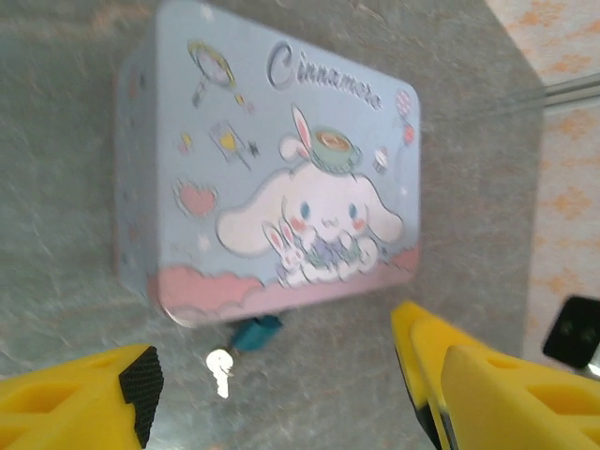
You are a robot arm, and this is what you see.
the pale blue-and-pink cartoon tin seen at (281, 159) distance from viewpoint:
0.17m
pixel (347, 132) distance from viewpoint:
0.20m
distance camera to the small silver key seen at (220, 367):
0.24m
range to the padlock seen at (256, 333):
0.22m
